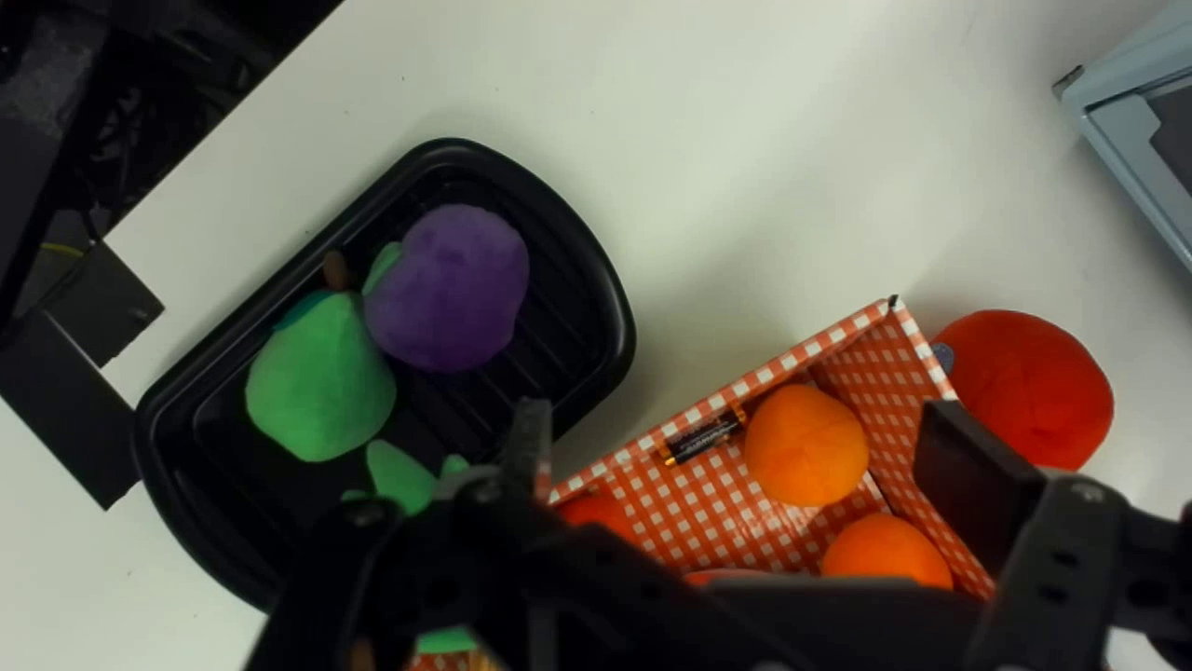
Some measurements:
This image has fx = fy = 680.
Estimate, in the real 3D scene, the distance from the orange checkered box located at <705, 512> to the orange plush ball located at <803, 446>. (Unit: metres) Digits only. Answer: 0.071
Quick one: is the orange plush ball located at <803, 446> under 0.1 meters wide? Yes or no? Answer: yes
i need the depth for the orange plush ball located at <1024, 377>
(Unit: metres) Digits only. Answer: 0.295
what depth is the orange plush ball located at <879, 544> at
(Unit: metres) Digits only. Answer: 0.316
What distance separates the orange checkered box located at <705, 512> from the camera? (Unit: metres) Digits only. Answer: 0.354
